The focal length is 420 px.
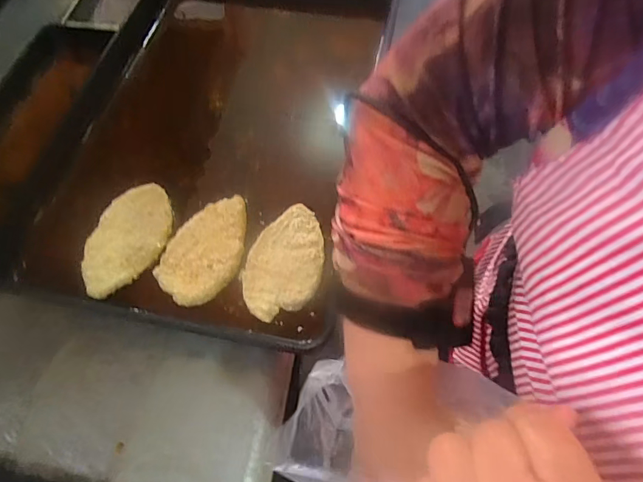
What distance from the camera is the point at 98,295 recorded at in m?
0.471

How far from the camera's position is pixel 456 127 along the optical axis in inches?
9.05

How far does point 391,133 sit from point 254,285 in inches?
10.83

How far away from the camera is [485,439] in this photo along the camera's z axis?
0.174 metres

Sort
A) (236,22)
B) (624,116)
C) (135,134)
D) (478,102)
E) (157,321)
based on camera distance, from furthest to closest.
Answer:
1. (236,22)
2. (135,134)
3. (157,321)
4. (478,102)
5. (624,116)

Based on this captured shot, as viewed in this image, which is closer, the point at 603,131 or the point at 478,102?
the point at 603,131

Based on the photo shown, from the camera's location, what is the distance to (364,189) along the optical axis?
0.262 metres

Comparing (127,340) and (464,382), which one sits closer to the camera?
(464,382)

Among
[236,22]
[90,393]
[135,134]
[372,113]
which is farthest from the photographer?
[236,22]

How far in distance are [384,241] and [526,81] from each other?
0.366 ft

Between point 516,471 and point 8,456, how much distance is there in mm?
533

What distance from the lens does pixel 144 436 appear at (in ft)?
1.519

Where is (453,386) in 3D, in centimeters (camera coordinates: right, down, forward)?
(8.2, 9.1, 26.1)

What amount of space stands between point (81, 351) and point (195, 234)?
0.660ft

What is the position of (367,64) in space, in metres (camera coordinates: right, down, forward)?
(0.089, -0.339, 0.802)

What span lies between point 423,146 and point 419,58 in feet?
0.158

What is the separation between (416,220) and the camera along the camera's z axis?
0.249 m

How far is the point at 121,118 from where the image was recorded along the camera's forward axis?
0.611 meters

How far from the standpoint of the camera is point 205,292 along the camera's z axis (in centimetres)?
46.7

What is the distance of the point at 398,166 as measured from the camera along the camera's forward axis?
0.812 ft

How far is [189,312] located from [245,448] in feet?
0.538

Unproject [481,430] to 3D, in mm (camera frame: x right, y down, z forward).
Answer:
(68, 81, 178)

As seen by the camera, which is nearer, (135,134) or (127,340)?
(127,340)
